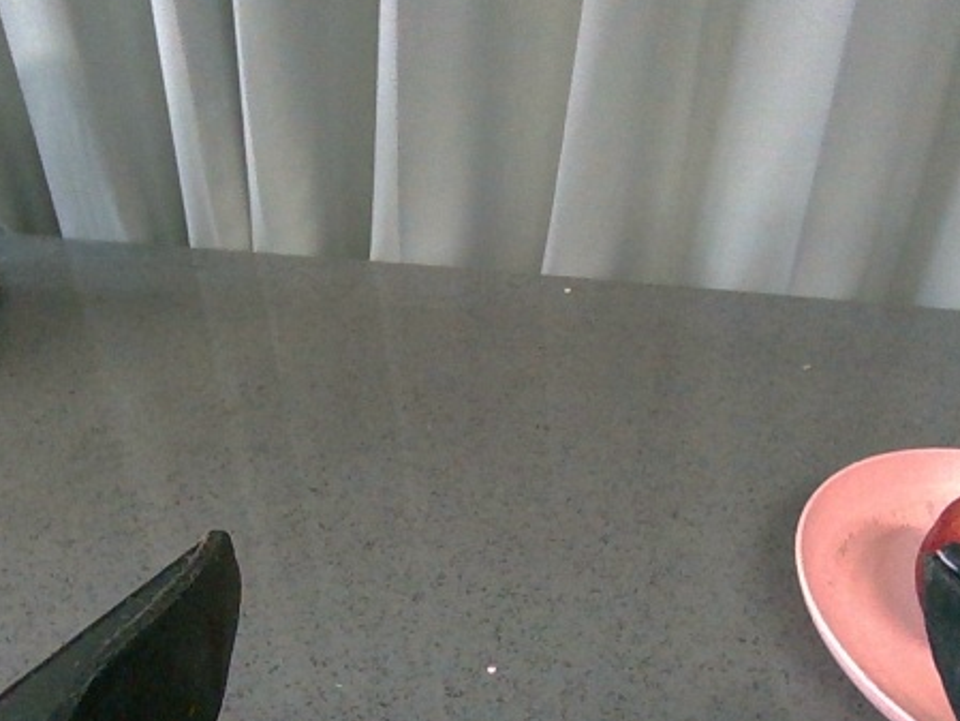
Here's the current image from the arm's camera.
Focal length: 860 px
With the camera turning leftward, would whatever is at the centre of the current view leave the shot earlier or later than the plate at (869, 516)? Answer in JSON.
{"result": "later"}
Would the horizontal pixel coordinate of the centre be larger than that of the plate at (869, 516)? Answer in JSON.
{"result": "no"}
